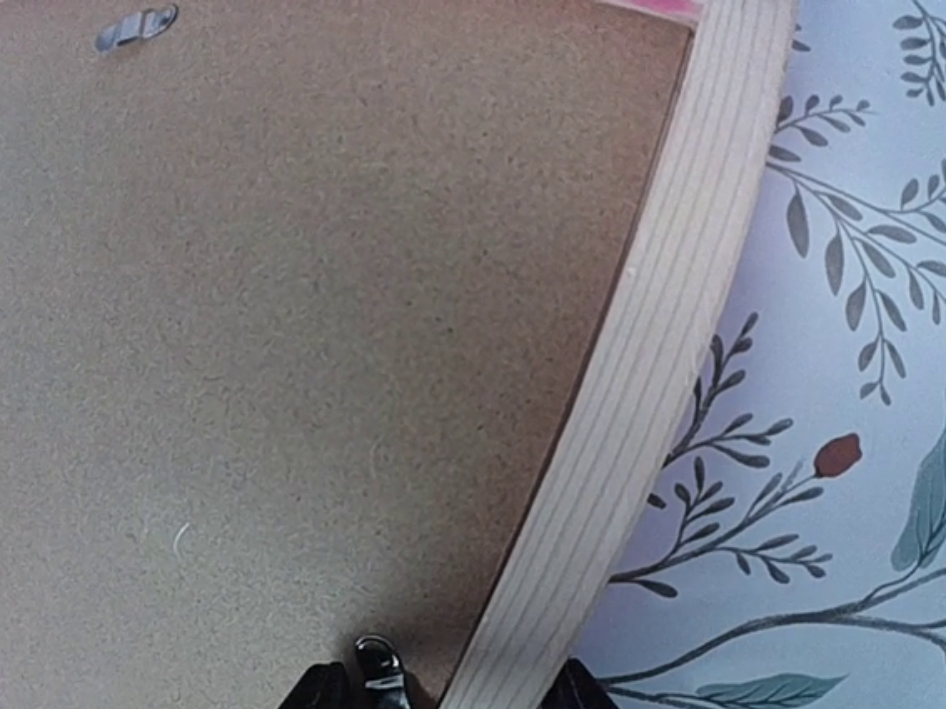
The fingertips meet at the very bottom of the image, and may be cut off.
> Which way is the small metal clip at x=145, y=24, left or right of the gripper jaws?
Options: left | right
left
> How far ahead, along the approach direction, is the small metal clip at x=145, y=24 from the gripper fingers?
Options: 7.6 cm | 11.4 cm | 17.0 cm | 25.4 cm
7.6 cm
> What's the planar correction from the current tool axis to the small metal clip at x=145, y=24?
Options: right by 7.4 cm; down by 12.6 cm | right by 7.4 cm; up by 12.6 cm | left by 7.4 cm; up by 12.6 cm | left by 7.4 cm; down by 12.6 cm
left by 7.4 cm; up by 12.6 cm
